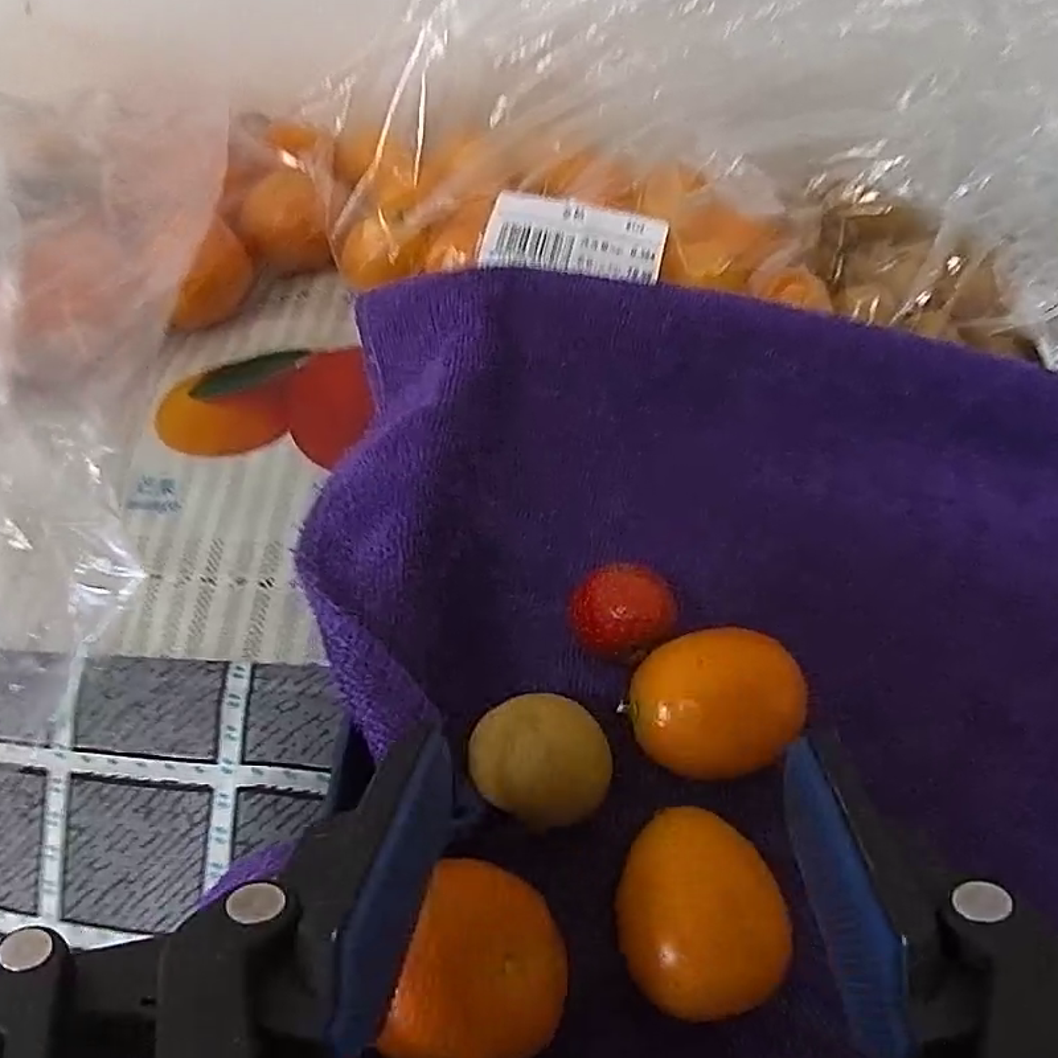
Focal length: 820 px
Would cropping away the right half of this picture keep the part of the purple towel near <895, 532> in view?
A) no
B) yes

A

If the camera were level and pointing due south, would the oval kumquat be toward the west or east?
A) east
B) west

B

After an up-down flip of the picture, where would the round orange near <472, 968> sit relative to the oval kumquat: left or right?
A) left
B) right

A

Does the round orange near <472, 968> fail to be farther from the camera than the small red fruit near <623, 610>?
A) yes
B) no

A

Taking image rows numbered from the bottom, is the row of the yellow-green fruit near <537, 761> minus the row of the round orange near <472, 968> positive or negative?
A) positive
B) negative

A

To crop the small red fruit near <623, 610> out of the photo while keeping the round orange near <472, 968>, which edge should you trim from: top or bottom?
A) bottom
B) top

B

